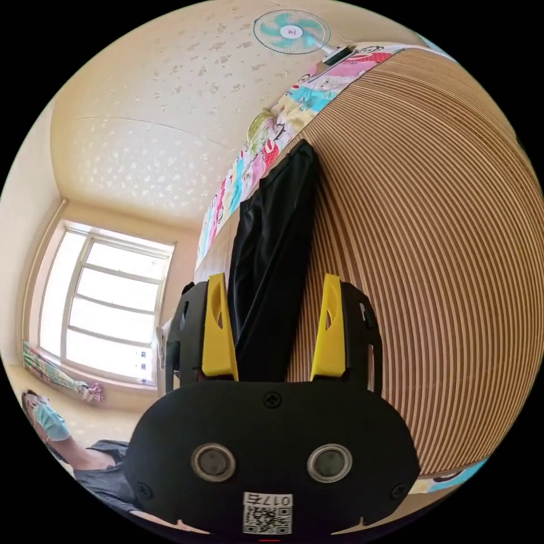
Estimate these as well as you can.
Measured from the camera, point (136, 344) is 4 feet away.
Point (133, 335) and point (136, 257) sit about 3 feet from each other.
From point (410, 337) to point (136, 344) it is 7 feet.
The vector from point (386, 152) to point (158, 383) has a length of 7 feet.
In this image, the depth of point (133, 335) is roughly 4 feet.
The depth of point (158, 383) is 4 feet.
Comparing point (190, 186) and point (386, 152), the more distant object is point (190, 186).
